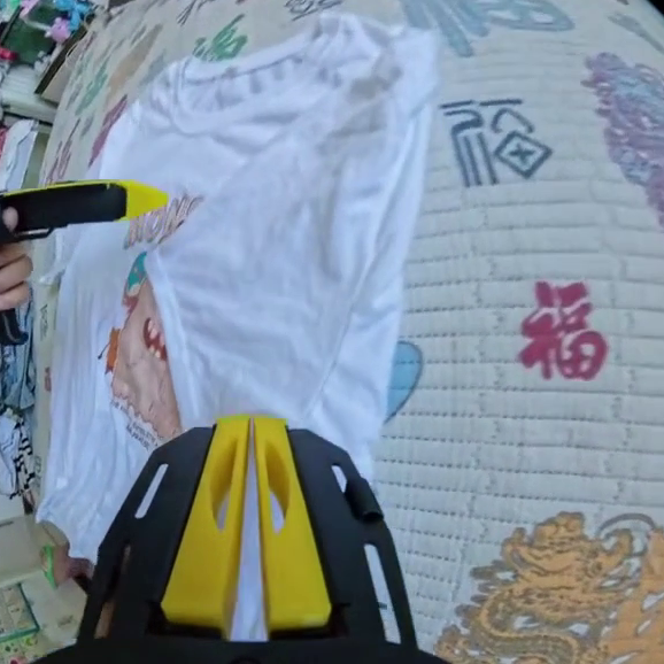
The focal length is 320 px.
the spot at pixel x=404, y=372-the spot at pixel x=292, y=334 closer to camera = The spot at pixel x=404, y=372.
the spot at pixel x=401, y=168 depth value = 175 millimetres.
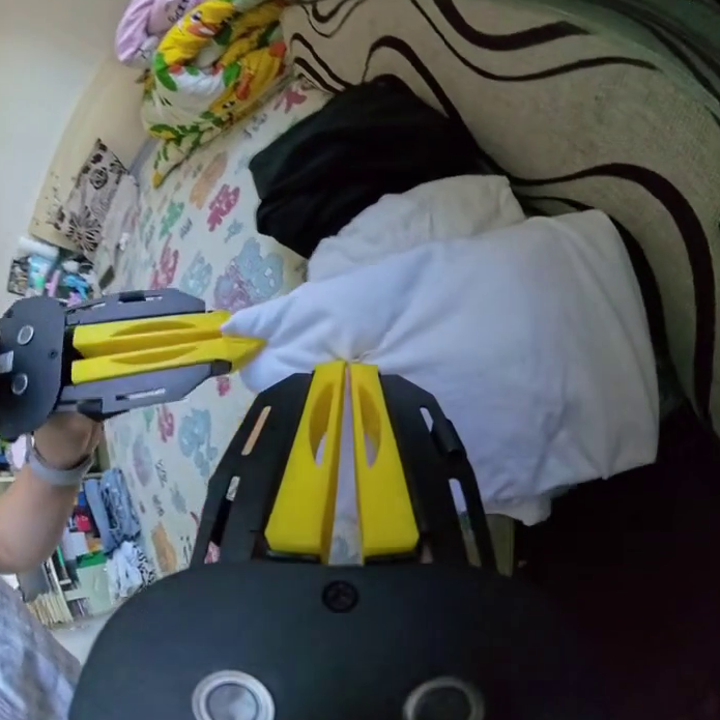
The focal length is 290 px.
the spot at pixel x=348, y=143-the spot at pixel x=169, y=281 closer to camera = The spot at pixel x=348, y=143.
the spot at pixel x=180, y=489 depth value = 525 millimetres.
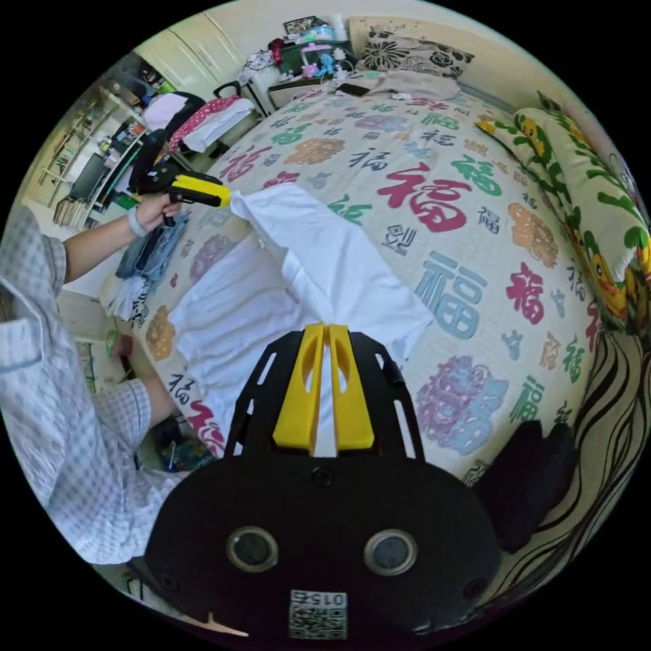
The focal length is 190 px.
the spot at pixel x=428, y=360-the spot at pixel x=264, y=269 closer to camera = The spot at pixel x=428, y=360.
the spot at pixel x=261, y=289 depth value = 361 millimetres.
